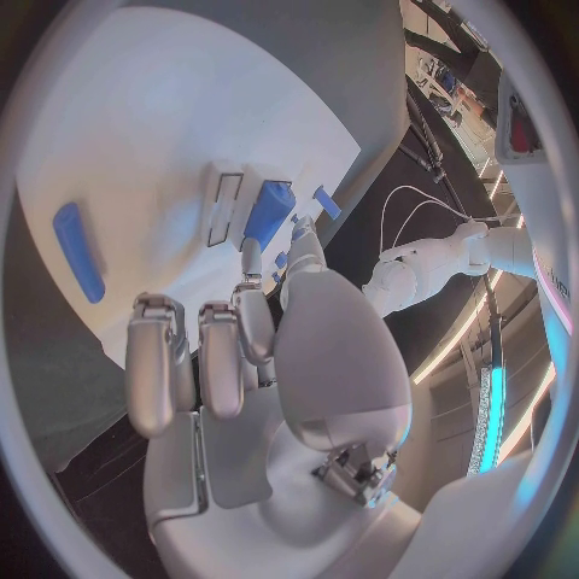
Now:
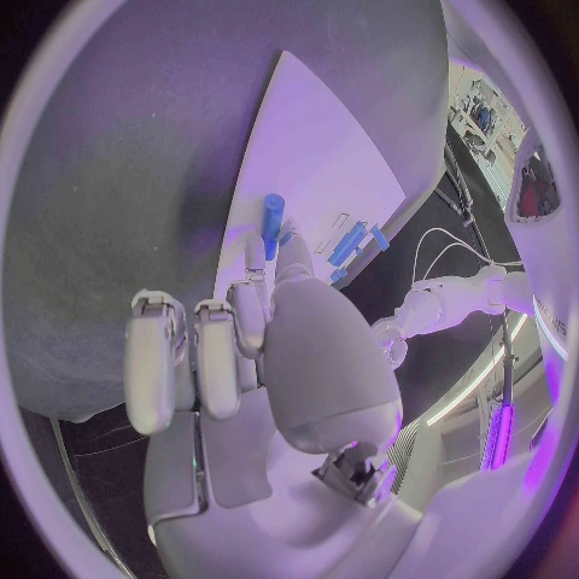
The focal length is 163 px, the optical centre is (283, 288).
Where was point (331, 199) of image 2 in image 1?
[198, 159]
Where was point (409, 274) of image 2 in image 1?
[375, 241]
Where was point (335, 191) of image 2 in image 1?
[200, 142]
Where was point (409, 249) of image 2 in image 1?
[373, 211]
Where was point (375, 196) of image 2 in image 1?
[303, 142]
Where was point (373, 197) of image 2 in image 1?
[299, 144]
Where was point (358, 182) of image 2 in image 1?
[251, 119]
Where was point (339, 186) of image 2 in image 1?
[204, 132]
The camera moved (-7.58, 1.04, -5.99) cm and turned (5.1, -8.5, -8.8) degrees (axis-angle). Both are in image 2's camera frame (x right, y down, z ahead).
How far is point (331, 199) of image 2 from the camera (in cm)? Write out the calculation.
Same point in image 1: (198, 159)
Lens distortion: too large to triangulate
Estimated depth ≈ 14.9 cm
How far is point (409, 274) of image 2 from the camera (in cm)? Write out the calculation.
Same point in image 1: (375, 241)
Lens distortion: too large to triangulate
Estimated depth ≈ 63.9 cm
